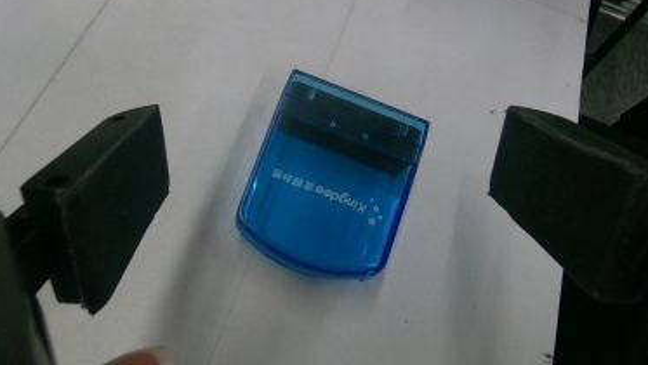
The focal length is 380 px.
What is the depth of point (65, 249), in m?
0.062
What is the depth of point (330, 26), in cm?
16.2
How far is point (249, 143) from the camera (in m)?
0.140
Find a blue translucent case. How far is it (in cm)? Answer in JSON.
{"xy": [332, 183], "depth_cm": 11.8}
